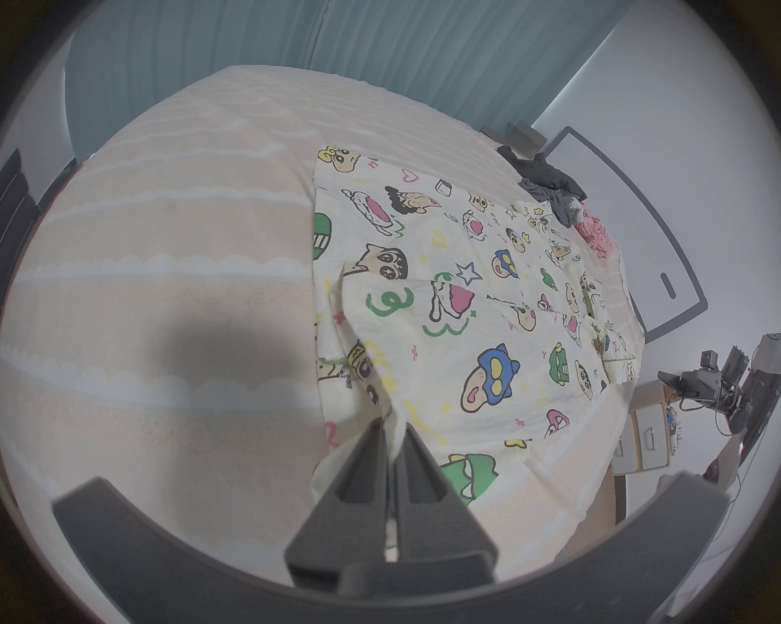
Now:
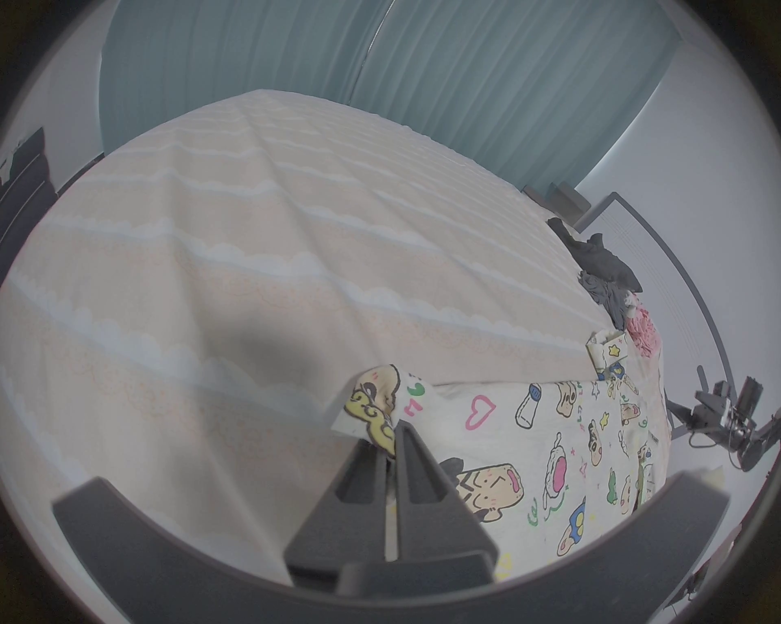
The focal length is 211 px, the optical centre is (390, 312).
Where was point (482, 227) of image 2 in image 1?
[421, 137]
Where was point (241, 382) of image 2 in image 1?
[301, 155]
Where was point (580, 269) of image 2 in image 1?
[524, 181]
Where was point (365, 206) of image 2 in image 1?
[341, 121]
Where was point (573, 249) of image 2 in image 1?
[518, 167]
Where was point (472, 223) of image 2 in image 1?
[412, 134]
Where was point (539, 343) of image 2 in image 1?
[457, 183]
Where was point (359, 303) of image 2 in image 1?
[345, 146]
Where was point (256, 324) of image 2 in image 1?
[303, 145]
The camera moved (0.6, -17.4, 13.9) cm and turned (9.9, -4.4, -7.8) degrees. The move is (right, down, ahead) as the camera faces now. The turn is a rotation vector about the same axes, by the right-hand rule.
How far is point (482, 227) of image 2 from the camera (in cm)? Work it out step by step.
Match in image 1: (421, 137)
Lens distortion: too large to triangulate
Estimated depth ≈ 29.6 cm
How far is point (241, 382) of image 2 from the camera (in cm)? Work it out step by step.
Match in image 1: (301, 155)
Lens distortion: too large to triangulate
Estimated depth ≈ 7.7 cm
